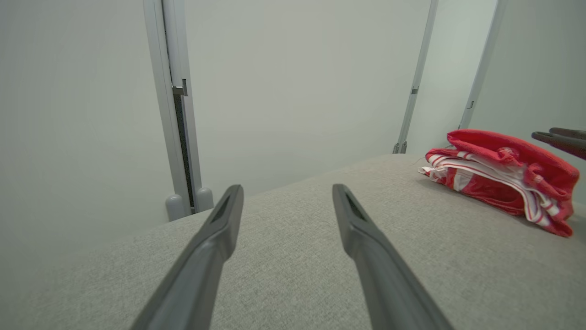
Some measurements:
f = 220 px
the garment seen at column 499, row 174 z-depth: 29.5 centimetres
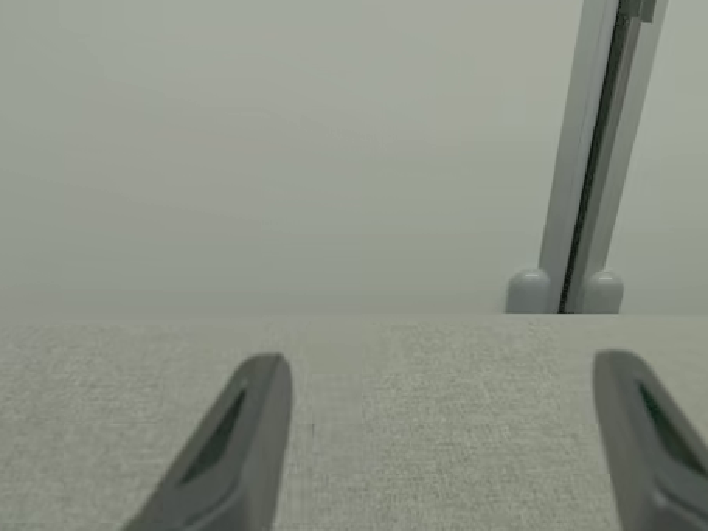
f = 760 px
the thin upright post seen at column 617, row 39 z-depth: 64.9 centimetres
